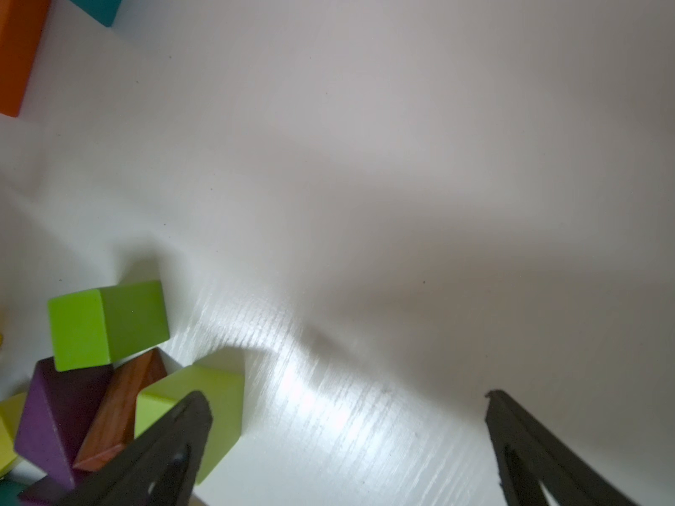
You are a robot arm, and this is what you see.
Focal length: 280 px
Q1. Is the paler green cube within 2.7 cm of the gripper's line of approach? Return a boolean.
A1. false

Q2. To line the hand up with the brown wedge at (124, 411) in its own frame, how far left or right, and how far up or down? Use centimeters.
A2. 9.5 cm to the left, 2.7 cm down

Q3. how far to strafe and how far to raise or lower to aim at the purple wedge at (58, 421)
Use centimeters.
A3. 12.1 cm to the left, 2.8 cm down

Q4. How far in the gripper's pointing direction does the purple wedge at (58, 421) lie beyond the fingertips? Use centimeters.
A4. 1.5 cm

